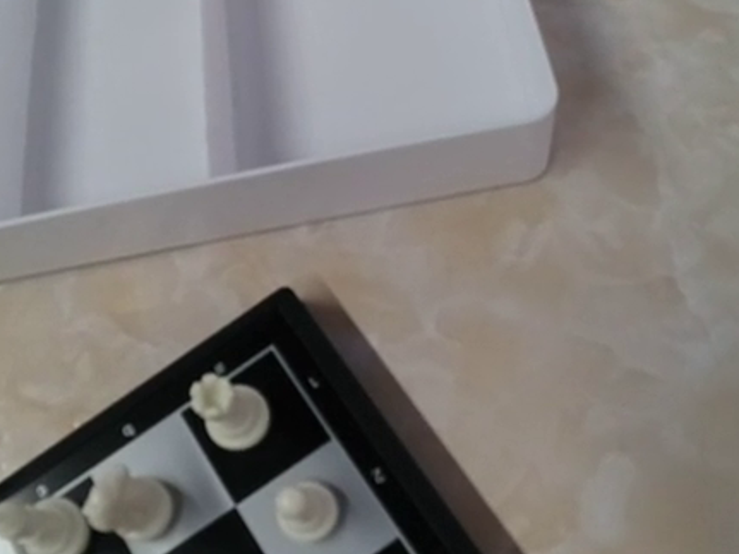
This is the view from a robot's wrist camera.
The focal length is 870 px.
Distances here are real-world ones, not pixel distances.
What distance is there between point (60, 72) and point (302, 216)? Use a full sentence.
Between point (60, 72) and point (302, 216), the distance is 12.2 centimeters.
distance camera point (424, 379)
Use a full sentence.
Point (424, 379) sits 25.2 centimeters from the camera.
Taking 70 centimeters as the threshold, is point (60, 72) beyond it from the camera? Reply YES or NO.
NO.
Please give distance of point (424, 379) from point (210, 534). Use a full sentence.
A string stretched from point (424, 379) to point (210, 534) would measure 7.5 centimeters.
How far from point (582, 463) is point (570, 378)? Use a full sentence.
Point (582, 463) lies at a distance from point (570, 378) of about 2.5 centimeters.
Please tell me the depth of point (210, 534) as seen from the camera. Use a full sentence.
The scene depth at point (210, 534) is 22.7 centimeters.
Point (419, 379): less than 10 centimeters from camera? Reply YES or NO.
NO.
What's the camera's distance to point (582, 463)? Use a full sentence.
The camera sees point (582, 463) at a depth of 23.6 centimeters.
